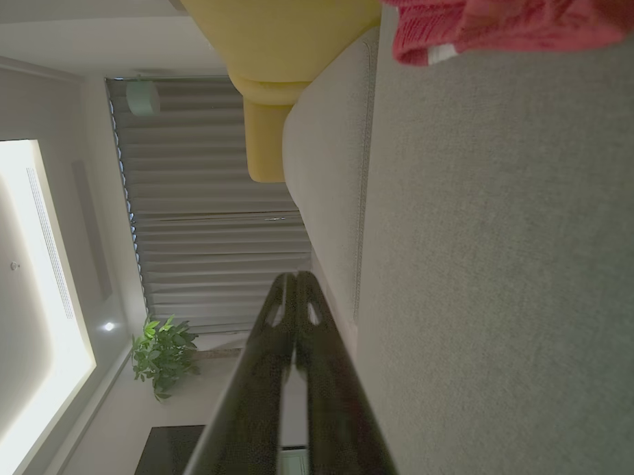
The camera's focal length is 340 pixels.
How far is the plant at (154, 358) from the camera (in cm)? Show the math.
True size ≈ 56.8 cm
Edge pixels: (134, 360), (192, 357)
Size in the image = √((192 - 134)² + (360 - 357)²) = 58 px
Depth = focal length · true size / size in the image = 340 · 56.8 / 58 = 333.0 cm
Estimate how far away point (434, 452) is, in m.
0.228
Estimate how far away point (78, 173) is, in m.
3.234
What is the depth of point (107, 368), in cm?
368.8
